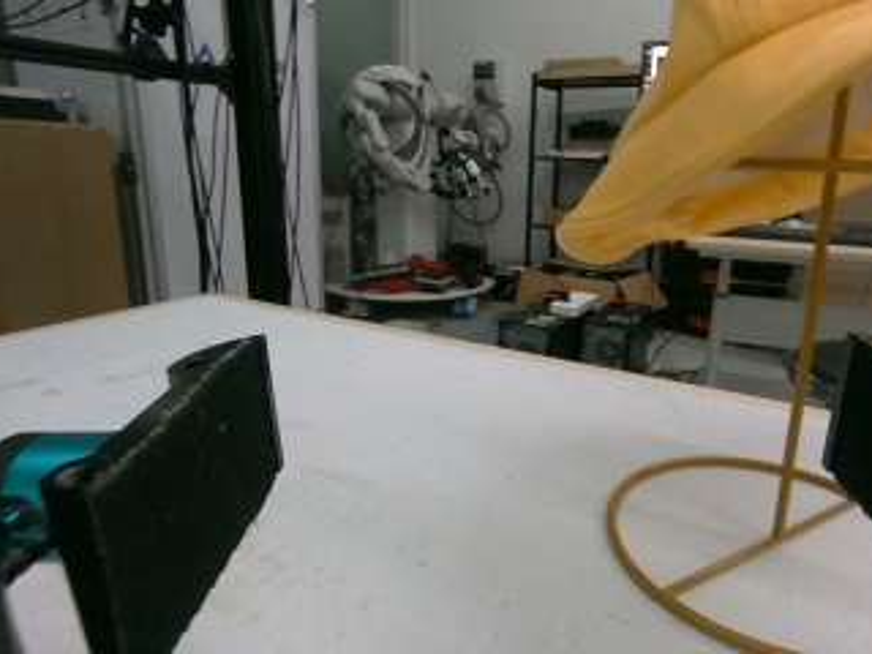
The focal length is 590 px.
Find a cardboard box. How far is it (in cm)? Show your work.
Location: (625, 279)
Edge pixels: (519, 284), (658, 287)
Span in the image = √((658 - 519)² + (287 - 284)²) = 139 px
Actual span ≈ 65.7 cm
Distance from the camera = focal length · actual span / span in the image = 590 · 65.7 / 139 = 278.9 cm
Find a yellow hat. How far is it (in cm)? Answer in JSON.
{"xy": [767, 55], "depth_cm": 18.1}
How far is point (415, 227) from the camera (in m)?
3.174
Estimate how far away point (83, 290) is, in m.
1.755
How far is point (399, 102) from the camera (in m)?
2.933
